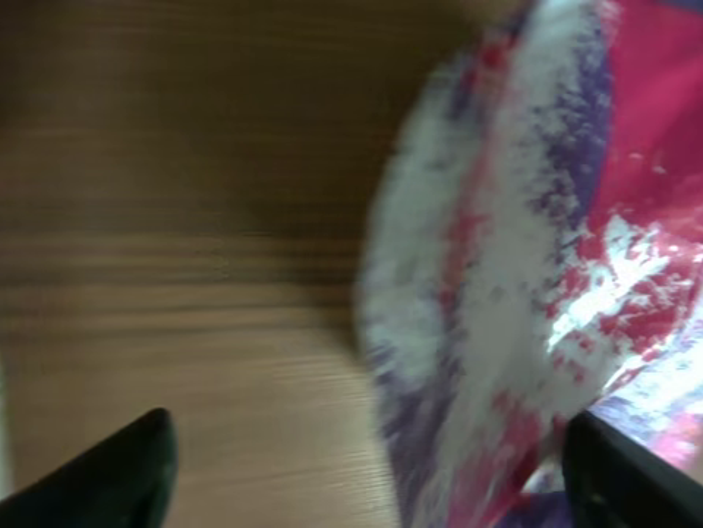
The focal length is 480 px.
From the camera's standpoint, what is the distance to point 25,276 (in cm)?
16.5

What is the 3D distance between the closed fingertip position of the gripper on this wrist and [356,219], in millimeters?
103

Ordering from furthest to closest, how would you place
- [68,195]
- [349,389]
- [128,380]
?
[349,389], [128,380], [68,195]

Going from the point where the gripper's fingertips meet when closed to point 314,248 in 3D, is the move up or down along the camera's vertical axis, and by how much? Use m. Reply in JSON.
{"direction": "up", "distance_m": 0.040}

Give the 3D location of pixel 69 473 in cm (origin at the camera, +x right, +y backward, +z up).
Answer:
(-4.0, -6.9, -3.0)

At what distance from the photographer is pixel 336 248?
18.5 centimetres

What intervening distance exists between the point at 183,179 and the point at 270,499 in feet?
0.461

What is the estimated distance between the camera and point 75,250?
0.544 ft

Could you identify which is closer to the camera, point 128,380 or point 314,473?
point 128,380

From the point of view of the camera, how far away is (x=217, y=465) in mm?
198

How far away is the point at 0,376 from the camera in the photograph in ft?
0.562

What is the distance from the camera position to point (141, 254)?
0.171 m

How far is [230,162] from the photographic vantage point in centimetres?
16.9

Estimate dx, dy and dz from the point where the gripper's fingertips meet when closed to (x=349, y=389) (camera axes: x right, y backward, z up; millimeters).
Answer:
(-3, -107, -19)

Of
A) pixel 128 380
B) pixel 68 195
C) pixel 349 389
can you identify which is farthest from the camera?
pixel 349 389

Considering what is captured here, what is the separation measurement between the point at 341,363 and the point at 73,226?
111mm

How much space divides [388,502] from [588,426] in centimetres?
16.2

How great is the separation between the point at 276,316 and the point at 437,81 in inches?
4.27

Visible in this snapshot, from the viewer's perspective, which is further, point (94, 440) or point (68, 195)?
point (94, 440)

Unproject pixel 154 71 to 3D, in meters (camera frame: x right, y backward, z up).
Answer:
(-0.065, -0.157, 0.064)

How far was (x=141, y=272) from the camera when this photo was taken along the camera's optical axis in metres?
0.172

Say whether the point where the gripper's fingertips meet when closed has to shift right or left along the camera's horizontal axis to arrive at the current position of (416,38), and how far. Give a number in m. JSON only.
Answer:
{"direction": "right", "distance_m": 0.022}

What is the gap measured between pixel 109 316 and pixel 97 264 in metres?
0.019

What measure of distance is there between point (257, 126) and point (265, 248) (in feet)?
0.144

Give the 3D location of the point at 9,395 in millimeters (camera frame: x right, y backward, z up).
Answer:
(-124, -174, -47)

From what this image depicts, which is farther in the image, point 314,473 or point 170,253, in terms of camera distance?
point 314,473

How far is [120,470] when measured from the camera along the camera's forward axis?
0.249 ft
